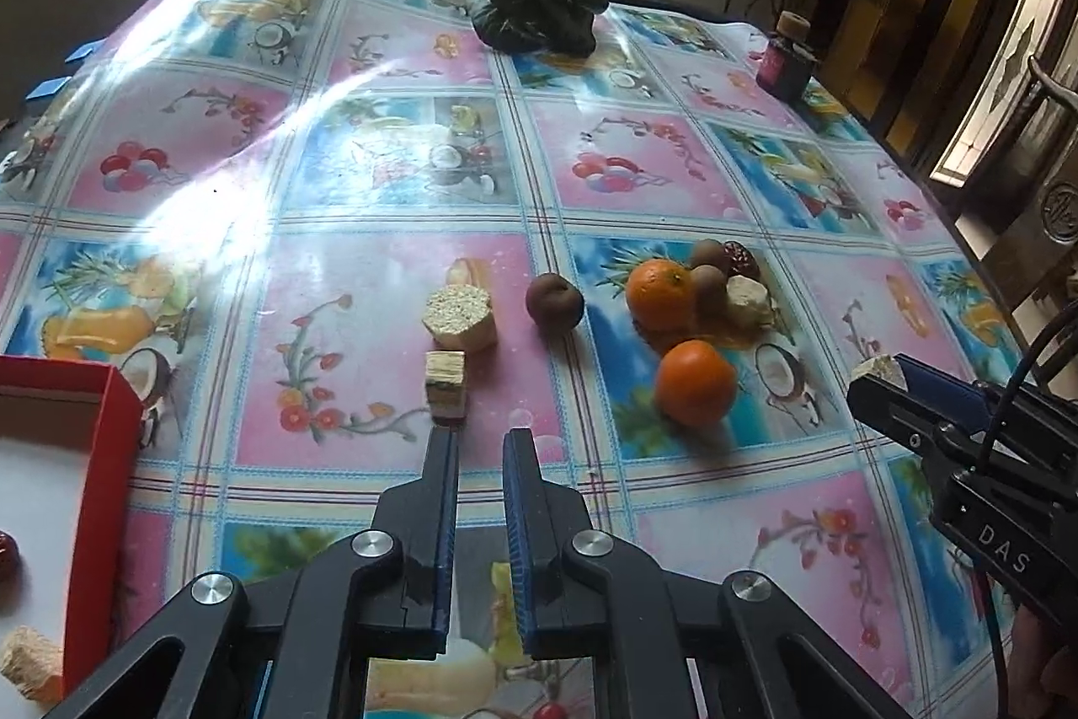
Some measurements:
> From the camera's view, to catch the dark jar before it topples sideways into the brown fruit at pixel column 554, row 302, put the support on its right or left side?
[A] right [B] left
B
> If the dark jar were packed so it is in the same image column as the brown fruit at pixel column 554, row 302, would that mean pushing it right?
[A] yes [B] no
B
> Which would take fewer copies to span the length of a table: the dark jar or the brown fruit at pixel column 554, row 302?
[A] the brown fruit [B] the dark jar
B
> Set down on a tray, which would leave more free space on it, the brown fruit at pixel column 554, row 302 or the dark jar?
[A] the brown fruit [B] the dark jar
A
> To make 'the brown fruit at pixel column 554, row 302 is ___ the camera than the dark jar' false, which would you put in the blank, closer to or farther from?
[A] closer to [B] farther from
B
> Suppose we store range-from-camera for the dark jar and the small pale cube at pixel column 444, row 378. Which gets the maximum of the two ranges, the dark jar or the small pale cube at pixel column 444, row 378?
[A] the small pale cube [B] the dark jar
B
